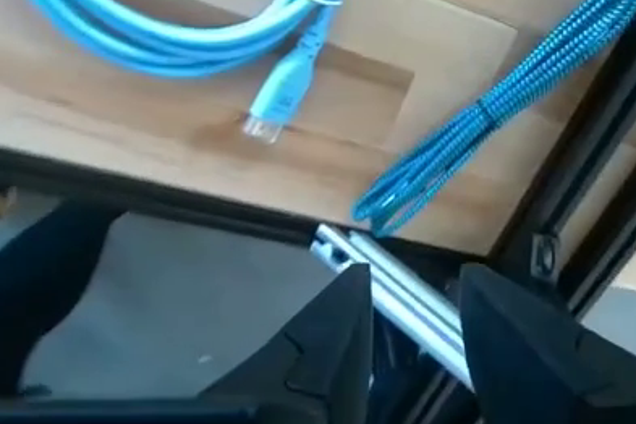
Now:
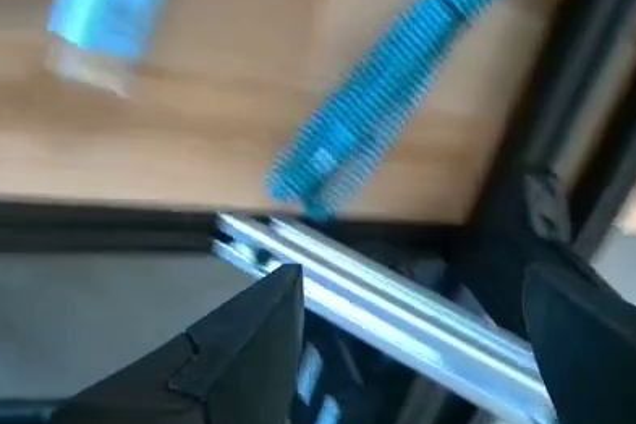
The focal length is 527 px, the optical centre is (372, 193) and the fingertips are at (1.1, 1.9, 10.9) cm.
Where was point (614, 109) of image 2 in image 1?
[616, 191]
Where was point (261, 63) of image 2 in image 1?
[359, 132]
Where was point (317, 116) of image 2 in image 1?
[390, 171]
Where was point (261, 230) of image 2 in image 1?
[342, 238]
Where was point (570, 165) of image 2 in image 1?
[574, 230]
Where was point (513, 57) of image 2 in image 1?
[537, 146]
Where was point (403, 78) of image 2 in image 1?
[449, 156]
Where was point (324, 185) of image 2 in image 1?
[388, 215]
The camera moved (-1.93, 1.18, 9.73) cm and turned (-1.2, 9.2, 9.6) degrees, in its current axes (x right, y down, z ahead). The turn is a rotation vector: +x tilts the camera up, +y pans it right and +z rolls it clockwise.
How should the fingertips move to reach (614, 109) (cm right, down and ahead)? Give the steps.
Match in image 1: (616, 191)
Lens distortion: small
With the camera's turn undone = (616, 191) rotated by (1.2, -9.2, -9.6) degrees = (516, 149)
Disparity in x = 516 - 614 = -98 px
Pixels from centre = 516 - 372 = 144 px
Depth = (focal length * move right - pixels from centre * move ahead) / disparity = (527 * (-1.93) - 144 * 9.73) / (-98) = (-1017.11 - 1401.12) / (-98) = -2418.23 / (-98) = 24.7 cm
Right of the camera = (x - centre x) * depth / focal length = (614 - 372) * 24.7 / 527 = 11.3 cm
Down from the camera = (y - centre y) * depth / focal length = (109 - 193) * 24.7 / 527 = -3.9 cm
From the fingertips = (right, down, depth) - fingertips = (11.3, -3.9, 24.7) - (1.1, 1.9, 10.9) = (10.2, -5.8, 13.8) cm
Between the fingers? no
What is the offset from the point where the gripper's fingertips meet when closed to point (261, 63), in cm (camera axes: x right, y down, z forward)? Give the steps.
Match in image 1: (359, 132)
Lens distortion: small
With the camera's turn undone = (359, 132) rotated by (1.2, -9.2, -9.6) degrees = (262, 130)
Disparity in y = 130 - 63 = 67 px
Pixels from centre = 130 - 193 = -63 px
Depth = (focal length * move down - pixels from centre * move ahead) / disparity = (527 * 1.18 - (-63) * 9.73) / 67 = (621.86 - (-612.99)) / 67 = 1234.85 / 67 = 18.4 cm
Right of the camera = (x - centre x) * depth / focal length = (261 - 372) * 18.4 / 527 = -3.9 cm
Down from the camera = (y - centre y) * depth / focal length = (63 - 193) * 18.4 / 527 = -4.5 cm
From the fingertips = (right, down, depth) - fingertips = (-3.9, -4.5, 18.4) - (1.1, 1.9, 10.9) = (-5.0, -6.4, 7.5) cm
Between the fingers? no
